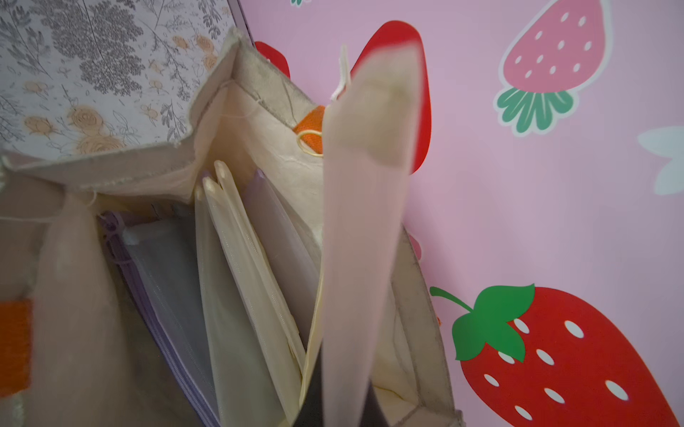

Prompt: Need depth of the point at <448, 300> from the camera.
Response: 30.2 centimetres

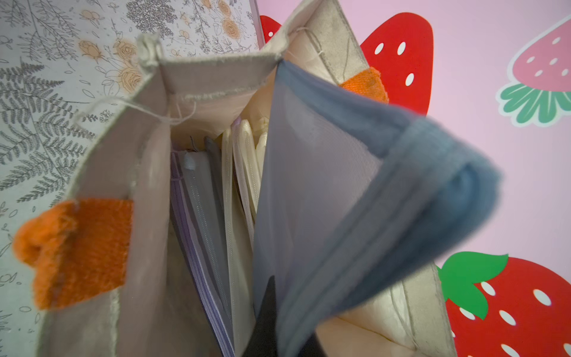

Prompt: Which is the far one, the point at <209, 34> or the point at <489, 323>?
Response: The point at <209, 34>

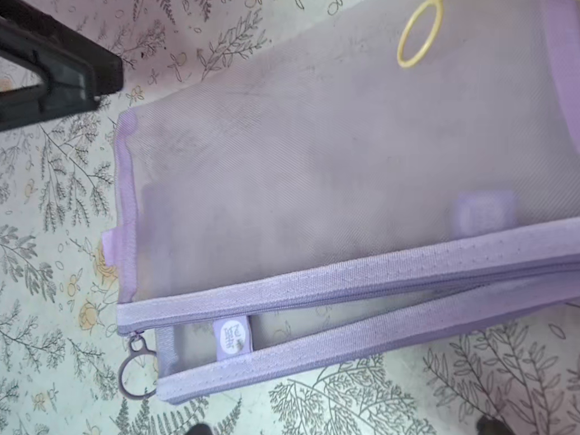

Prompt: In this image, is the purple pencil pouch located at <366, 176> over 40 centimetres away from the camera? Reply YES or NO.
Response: NO

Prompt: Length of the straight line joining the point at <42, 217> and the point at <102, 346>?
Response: 11.7 centimetres

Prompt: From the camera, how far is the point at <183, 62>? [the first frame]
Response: 38.3 centimetres

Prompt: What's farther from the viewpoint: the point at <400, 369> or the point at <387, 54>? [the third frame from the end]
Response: The point at <387, 54>

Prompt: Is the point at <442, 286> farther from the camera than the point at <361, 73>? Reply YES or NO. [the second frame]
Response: YES

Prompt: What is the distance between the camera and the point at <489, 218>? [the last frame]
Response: 13.3 centimetres

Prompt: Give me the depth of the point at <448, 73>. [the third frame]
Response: 15.1 centimetres

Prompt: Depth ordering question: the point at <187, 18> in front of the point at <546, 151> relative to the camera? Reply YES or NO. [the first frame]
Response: NO

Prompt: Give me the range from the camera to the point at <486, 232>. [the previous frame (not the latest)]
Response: 23.9 centimetres

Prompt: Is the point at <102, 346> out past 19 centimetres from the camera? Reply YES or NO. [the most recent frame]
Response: YES

